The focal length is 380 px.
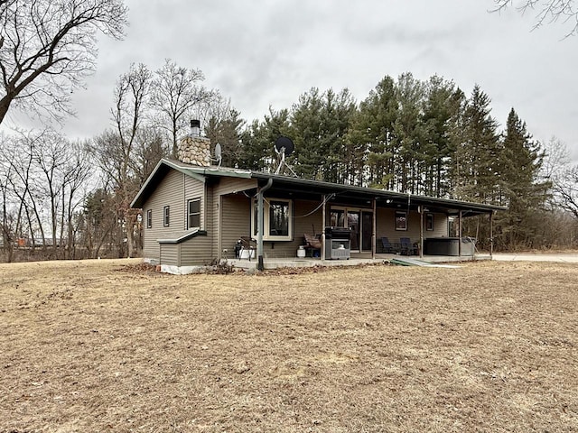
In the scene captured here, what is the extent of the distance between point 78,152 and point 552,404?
86.6ft

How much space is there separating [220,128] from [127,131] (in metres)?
5.43

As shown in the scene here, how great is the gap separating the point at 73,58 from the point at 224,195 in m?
6.88

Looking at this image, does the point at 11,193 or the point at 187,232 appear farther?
the point at 11,193

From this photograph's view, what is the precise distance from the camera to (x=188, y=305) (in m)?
5.27

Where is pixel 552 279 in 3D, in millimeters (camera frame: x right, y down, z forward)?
(5452, 1300, 7875)

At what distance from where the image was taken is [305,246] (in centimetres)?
1149

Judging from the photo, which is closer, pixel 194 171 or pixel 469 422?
pixel 469 422

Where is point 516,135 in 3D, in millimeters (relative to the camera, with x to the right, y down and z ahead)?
(14700, -5231, 24609)

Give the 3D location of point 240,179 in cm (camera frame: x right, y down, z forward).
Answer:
(-124, -96, 979)

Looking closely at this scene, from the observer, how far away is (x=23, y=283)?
8.12 meters

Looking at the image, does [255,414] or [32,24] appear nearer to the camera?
[255,414]

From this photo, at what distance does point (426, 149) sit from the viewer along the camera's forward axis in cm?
2295

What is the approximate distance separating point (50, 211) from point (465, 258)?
2294cm

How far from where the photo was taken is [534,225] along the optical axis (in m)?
23.8

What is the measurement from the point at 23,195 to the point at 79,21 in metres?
14.5

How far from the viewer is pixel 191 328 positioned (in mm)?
4027

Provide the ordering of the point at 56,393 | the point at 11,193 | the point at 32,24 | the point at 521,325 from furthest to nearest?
the point at 11,193 > the point at 32,24 > the point at 521,325 > the point at 56,393

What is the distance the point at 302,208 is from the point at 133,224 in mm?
13329

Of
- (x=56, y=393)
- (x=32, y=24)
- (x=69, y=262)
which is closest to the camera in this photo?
(x=56, y=393)

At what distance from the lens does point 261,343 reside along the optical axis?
3.51 metres

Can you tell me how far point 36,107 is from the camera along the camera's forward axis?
11.9 meters

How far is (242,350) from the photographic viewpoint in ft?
10.9
